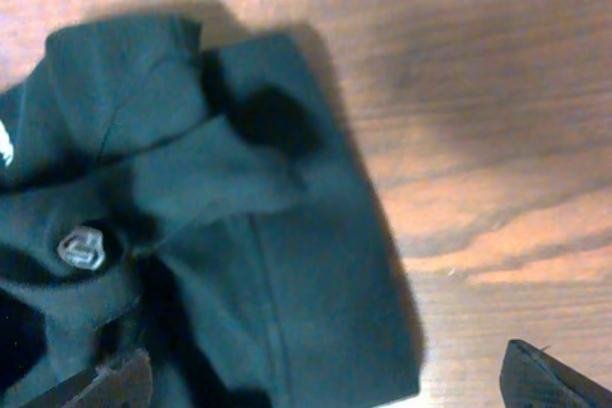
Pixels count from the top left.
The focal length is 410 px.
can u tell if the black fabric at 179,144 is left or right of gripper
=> Left
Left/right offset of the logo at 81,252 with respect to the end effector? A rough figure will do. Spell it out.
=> Ten centimetres to the left
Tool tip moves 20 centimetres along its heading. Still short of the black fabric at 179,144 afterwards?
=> Nope
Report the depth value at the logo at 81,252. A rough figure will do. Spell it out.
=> Sixteen centimetres
